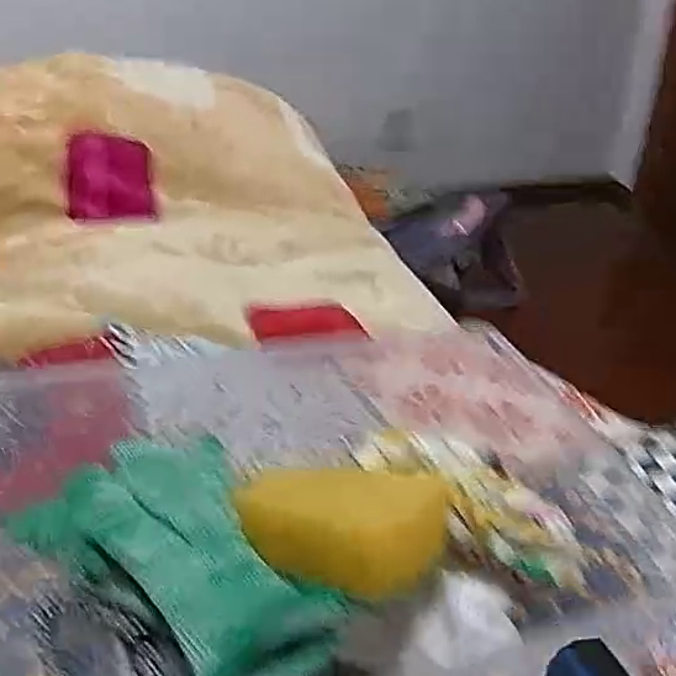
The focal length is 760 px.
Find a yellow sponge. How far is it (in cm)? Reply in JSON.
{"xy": [339, 527], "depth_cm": 21.8}
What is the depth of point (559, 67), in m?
1.737
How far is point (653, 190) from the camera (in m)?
1.932
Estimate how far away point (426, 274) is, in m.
1.414
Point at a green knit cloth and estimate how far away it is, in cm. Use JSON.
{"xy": [209, 576], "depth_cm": 21.2}
